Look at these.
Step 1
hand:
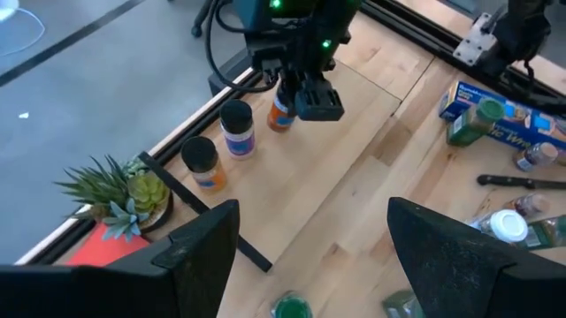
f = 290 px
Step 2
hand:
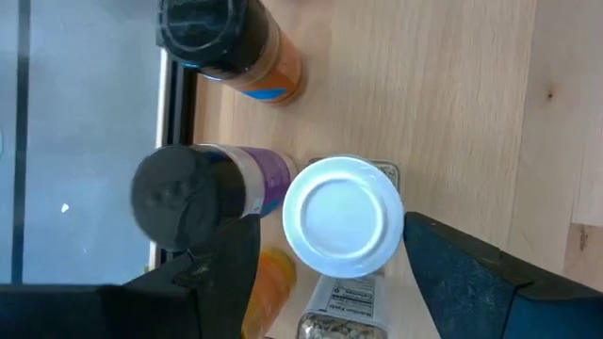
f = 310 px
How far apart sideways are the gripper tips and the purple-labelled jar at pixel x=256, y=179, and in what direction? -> Left by 3.4 cm
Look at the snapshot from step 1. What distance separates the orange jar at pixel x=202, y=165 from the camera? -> Approx. 36.4 cm
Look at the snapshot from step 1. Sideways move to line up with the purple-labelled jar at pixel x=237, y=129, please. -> Left by 7.6 cm
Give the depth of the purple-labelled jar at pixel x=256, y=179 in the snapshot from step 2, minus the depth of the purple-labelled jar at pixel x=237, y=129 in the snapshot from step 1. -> -24.3 cm
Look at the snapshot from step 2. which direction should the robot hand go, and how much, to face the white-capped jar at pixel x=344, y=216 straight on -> Right by 0.4 cm; up by 0.3 cm
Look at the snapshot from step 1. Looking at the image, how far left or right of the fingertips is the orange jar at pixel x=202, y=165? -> Left by 11.6 cm
